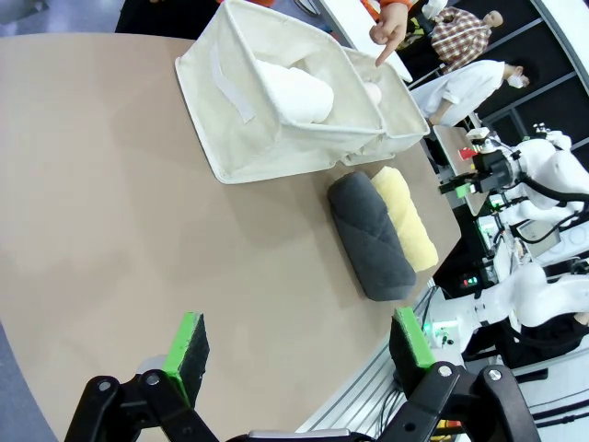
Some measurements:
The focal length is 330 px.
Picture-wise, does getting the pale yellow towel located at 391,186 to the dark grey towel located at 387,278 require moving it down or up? down
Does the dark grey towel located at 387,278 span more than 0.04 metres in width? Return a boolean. True
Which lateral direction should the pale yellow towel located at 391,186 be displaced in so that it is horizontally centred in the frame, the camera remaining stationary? left
